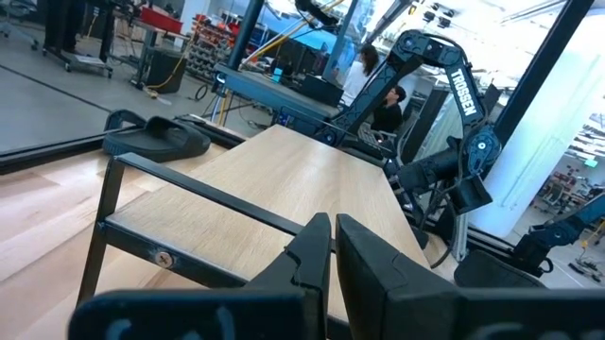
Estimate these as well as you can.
direct distance the surface at <350, 114>–the surface at <192, 24>:
3.60 m
depth offset the surface at <350, 114> relative to the surface at <480, 135>:
0.15 m
depth to the surface at <192, 24>:
3.59 m
straight-line distance the surface at <571, 17> to the surface at <27, 262>:
0.94 m
camera depth of the surface at <541, 62>:
0.64 m
farther of the surface at <367, 261> and the surface at <27, 262>:
the surface at <27, 262>
distance camera to the surface at <571, 17>:
0.61 m
